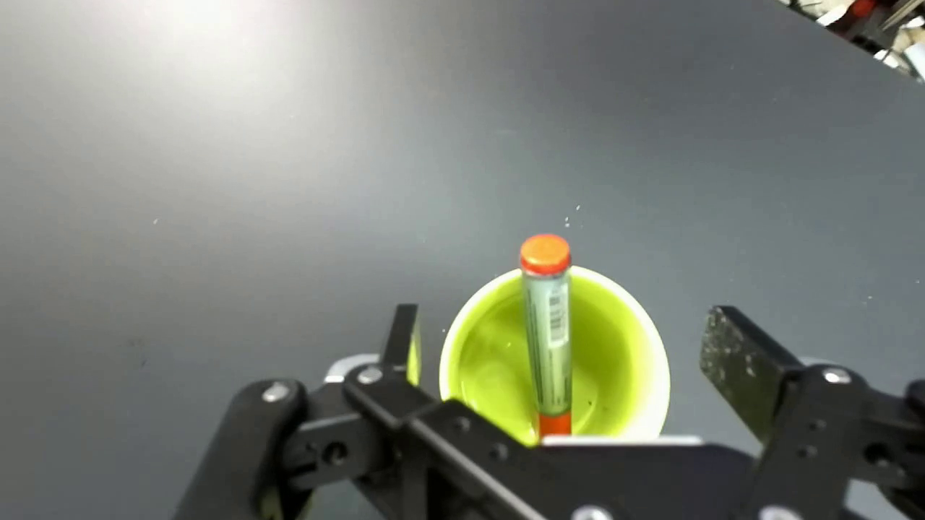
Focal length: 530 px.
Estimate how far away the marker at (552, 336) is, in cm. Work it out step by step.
True size ~ 1.6 cm
Edge pixels: (527, 336), (570, 336)
Size in the image = 570 - 527 = 43 px
Depth = focal length * true size / size in the image = 530 * 1.6 / 43 = 19.7 cm
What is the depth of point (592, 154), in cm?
32.5
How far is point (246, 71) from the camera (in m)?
0.338
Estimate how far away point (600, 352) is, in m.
0.243
